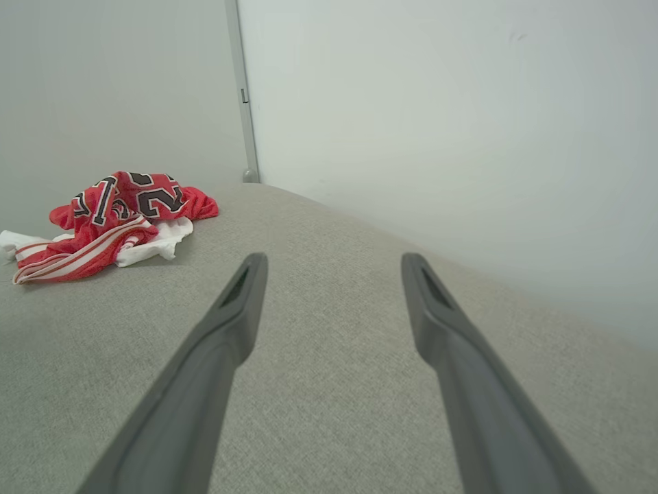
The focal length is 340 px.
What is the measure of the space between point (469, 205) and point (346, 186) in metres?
0.29

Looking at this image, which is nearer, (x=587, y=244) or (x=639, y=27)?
(x=639, y=27)

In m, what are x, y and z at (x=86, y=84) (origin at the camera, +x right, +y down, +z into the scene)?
(-0.492, -0.328, 0.655)

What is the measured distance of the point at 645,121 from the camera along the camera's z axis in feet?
1.24

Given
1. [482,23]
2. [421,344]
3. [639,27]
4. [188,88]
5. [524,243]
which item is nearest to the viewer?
[421,344]

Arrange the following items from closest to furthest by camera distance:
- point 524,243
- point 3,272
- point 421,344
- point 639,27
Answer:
1. point 421,344
2. point 639,27
3. point 3,272
4. point 524,243

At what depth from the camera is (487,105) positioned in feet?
1.64

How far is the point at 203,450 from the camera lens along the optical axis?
6.2 centimetres

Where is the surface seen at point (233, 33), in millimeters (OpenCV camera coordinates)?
(-241, -535, 824)

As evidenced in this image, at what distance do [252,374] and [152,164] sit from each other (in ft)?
2.37

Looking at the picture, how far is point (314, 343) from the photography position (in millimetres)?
298

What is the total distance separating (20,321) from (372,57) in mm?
645

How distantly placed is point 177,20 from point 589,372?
0.94 meters

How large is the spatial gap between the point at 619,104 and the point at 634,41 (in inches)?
2.71

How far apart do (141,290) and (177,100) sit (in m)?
0.61

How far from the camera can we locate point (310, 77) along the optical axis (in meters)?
0.73

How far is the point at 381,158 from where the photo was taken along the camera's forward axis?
677mm

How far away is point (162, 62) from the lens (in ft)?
2.42

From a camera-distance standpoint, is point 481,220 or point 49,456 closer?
point 49,456

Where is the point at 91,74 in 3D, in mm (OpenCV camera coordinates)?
(-481, -349, 654)

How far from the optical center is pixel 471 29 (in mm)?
478

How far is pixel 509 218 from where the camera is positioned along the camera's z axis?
535 mm

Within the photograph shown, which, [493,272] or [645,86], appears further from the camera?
[493,272]
